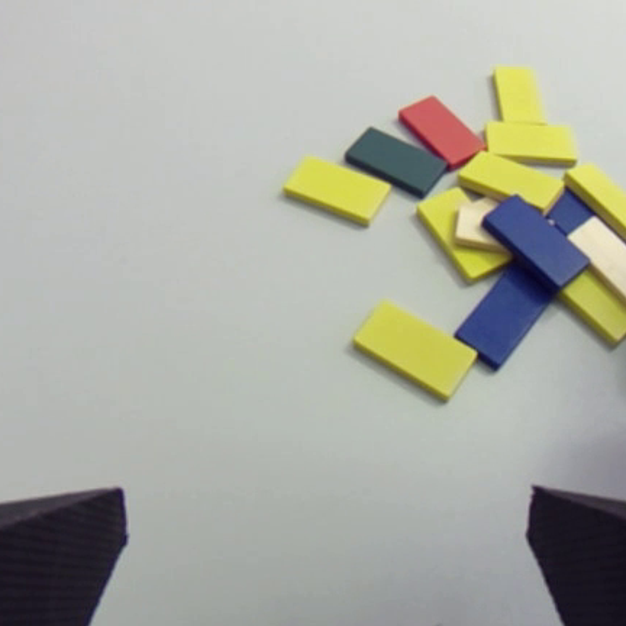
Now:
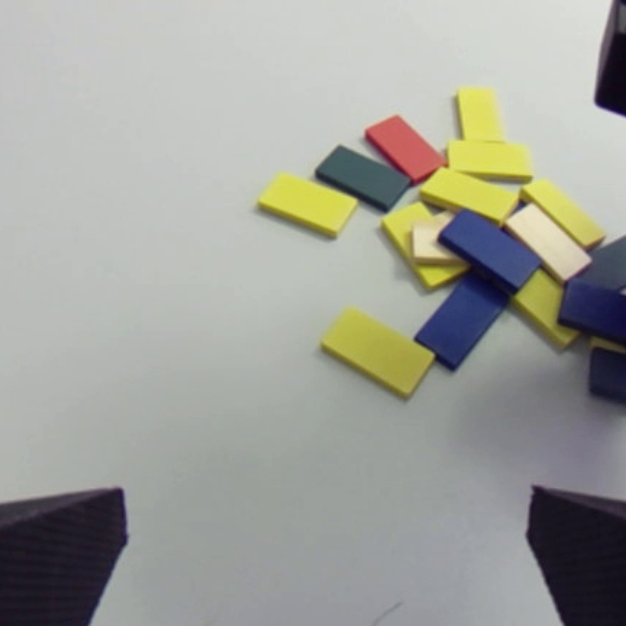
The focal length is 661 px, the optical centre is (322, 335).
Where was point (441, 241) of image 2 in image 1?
[483, 229]
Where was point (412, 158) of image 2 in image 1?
[449, 141]
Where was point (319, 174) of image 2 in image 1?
[349, 158]
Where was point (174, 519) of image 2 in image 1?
[197, 529]
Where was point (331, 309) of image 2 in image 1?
[364, 303]
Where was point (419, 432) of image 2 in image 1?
[459, 437]
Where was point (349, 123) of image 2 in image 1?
[381, 106]
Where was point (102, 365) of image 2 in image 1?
[119, 364]
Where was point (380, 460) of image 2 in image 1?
[417, 466]
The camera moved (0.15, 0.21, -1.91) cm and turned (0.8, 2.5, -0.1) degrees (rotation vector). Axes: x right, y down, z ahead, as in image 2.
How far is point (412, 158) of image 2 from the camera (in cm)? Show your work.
Same point in image 1: (449, 141)
Lens distortion: too large to triangulate
Depth by eye ≈ 30.8 cm
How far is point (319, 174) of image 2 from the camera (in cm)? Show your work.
Same point in image 1: (349, 158)
Lens distortion: small
Corrected for the turn = (349, 158) rotated by (-0.8, -2.5, 0.1) degrees = (320, 168)
Shift in y = 168 − 174 = -6 px, too small to triangulate
Depth by eye ≈ 30.9 cm
